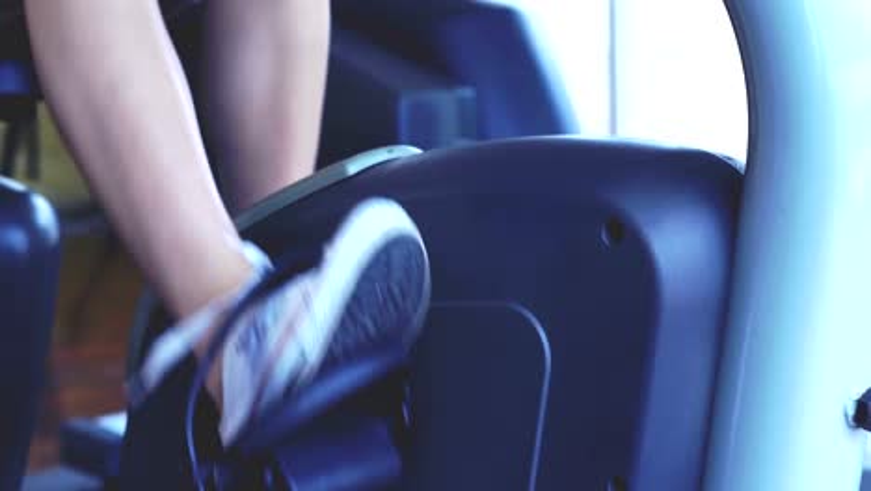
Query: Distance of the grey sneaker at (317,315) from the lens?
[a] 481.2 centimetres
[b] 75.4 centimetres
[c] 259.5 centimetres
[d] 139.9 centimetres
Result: d
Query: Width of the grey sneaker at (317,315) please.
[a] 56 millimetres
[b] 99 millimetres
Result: b
